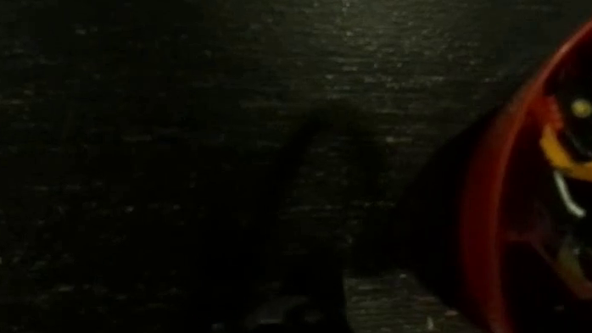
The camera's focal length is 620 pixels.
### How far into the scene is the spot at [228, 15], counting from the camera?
It's about 0.173 metres away.

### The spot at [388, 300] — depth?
Around 0.176 metres.

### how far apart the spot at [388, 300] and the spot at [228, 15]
That's roughly 0.091 metres.

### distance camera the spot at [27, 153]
0.164 metres, roughly.

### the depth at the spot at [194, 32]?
I'd estimate 0.172 metres.

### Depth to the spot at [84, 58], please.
The spot at [84, 58] sits about 0.168 metres away.

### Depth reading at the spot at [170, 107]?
The spot at [170, 107] sits about 0.170 metres away.

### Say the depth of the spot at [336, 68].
It's about 0.177 metres away.

